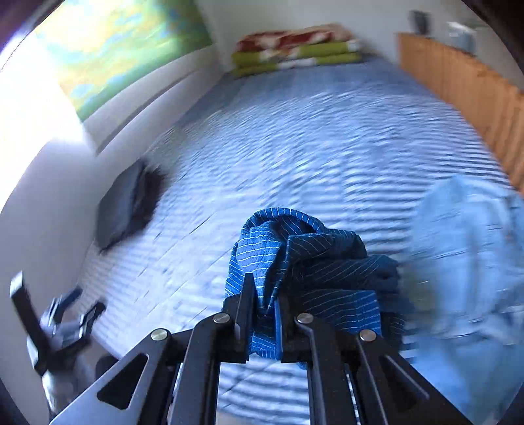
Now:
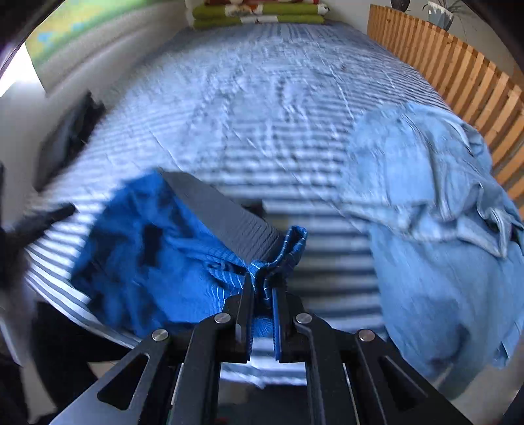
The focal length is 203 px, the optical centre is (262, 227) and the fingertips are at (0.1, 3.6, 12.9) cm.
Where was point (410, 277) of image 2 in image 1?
[436, 369]
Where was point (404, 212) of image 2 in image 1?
[445, 318]
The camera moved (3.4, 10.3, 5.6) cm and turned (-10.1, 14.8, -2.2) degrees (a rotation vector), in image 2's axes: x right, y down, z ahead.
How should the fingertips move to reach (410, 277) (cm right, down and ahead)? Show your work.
In image 1: (436, 369)
Lens distortion: too large to triangulate
Depth by eye ≈ 14.1 cm
Right of the camera ≈ 13.2 cm
Down from the camera ≈ 4.5 cm
Offset = (right, down, depth) - fingertips = (13.2, 4.5, 14.1) - (0.1, 3.6, 12.9) = (13.1, 0.9, 1.2) cm
If I closed now, would that point be between the fingertips? no
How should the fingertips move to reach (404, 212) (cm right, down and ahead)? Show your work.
In image 1: (445, 318)
Lens distortion: too large to triangulate
Depth by eye ≈ 16.7 cm
Right of the camera ≈ 14.4 cm
Down from the camera ≈ -1.5 cm
Offset = (right, down, depth) - fingertips = (14.4, -1.5, 16.7) - (0.1, 3.6, 12.9) = (14.3, -5.1, 3.8) cm
If I closed now, would that point be between the fingertips? no
